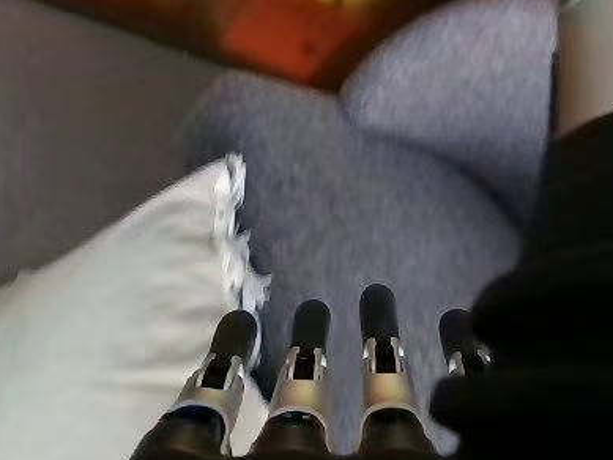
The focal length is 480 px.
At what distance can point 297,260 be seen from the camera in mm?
490

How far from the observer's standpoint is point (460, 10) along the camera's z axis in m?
0.61

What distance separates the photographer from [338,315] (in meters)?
0.48

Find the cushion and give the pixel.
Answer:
(95, 347)

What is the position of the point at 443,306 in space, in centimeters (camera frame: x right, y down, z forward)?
(16.4, 9.0, 57.5)

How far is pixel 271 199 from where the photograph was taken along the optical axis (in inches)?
20.17

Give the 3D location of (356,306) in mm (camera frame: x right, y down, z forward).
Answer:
(51, 76, 492)

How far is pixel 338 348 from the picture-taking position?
46.4 cm

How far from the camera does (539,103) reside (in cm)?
73.0

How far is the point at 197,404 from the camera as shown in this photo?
0.10 m

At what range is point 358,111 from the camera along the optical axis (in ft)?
2.22
